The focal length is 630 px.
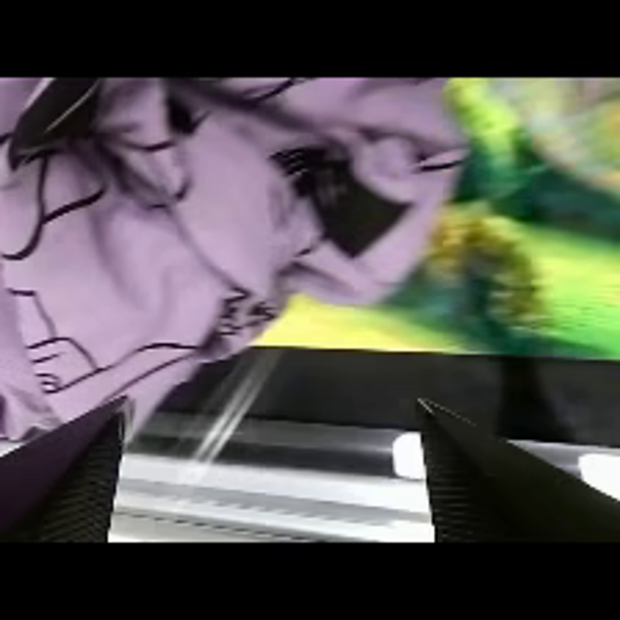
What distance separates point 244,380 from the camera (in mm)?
286

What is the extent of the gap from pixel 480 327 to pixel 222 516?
0.474 feet

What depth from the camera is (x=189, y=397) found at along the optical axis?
0.974 ft

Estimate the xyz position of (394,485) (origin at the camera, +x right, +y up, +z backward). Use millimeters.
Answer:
(56, -63, -283)

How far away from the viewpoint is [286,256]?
0.238m

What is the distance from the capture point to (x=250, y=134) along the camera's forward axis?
8.89 inches

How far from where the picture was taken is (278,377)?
0.281 metres

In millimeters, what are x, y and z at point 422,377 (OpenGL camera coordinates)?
(63, -14, -262)

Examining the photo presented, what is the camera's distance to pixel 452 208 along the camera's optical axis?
0.236 metres

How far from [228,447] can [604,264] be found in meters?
0.175

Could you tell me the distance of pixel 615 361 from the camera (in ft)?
0.789

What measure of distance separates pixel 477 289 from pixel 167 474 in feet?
0.568

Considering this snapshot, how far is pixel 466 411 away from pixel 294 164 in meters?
0.122

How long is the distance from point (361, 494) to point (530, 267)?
124 millimetres

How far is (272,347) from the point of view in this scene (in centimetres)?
27.7

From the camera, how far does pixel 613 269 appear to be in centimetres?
22.9

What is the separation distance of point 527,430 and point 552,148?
110mm

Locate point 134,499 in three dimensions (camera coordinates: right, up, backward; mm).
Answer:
(-69, -80, -327)
